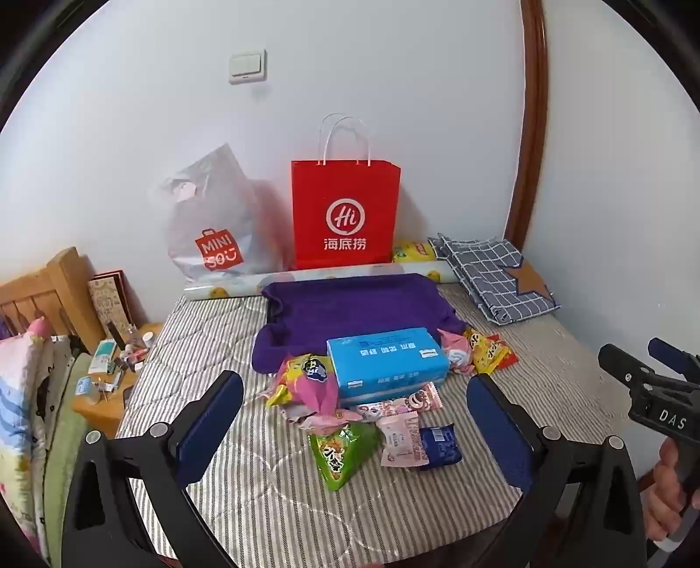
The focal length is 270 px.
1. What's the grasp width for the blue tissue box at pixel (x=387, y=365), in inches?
Best guess: 3.7 in.
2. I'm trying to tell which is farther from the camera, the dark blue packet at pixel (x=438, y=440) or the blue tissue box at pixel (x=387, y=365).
The blue tissue box is more distant.
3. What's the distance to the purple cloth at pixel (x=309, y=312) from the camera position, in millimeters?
The depth is 522 mm.
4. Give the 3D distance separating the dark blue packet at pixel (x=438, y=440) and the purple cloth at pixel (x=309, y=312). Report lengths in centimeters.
About 33.7 cm.
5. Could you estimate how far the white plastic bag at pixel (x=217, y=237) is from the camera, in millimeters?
The white plastic bag at pixel (x=217, y=237) sits about 499 mm away.
